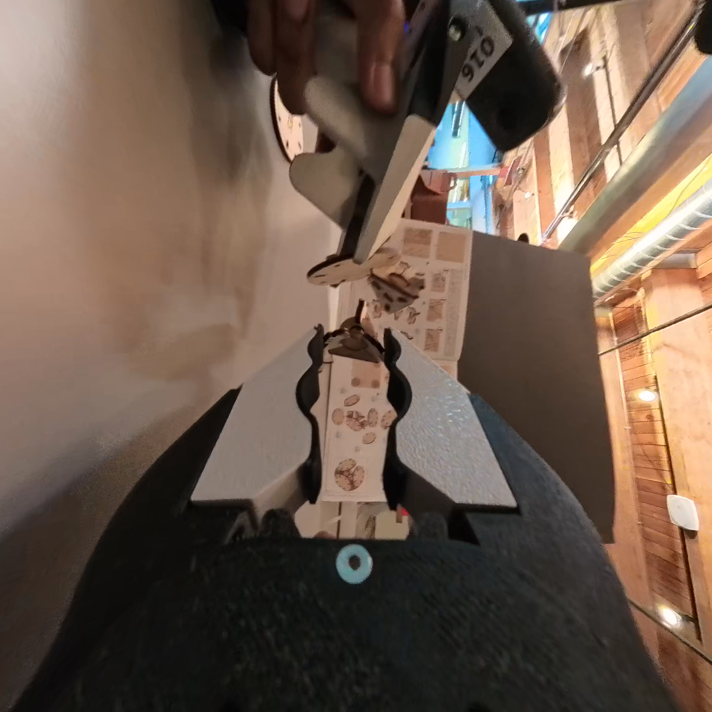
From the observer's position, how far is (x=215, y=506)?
62mm

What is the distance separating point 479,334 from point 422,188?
7.065ft

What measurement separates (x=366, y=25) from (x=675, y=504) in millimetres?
3922

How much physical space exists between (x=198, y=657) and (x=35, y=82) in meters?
0.135

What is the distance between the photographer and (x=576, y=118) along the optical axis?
468.0 cm

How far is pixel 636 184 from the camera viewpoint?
2635 millimetres

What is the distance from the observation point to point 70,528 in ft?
0.297

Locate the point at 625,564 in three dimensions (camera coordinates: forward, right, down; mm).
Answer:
(3349, 2998, 2321)

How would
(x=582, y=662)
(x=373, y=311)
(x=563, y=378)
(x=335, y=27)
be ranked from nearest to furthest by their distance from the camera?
1. (x=582, y=662)
2. (x=335, y=27)
3. (x=373, y=311)
4. (x=563, y=378)

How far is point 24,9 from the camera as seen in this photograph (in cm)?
7.7

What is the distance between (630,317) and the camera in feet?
12.152

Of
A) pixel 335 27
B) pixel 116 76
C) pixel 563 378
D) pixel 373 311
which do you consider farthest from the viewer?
pixel 563 378

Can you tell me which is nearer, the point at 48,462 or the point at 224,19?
the point at 48,462

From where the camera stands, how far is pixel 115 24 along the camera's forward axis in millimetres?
99

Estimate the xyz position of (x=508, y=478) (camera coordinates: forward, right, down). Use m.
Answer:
(0.068, 0.034, 0.028)

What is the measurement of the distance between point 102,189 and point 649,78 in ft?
16.188

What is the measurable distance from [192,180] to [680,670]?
5.087 metres

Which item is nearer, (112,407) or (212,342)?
(112,407)

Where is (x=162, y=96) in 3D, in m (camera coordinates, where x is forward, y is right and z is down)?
(0.119, -0.077, -0.103)

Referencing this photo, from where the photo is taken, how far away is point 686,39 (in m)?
2.632

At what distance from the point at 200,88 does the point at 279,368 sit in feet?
0.461

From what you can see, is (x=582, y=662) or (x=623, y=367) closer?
(x=582, y=662)

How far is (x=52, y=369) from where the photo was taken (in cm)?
8.5
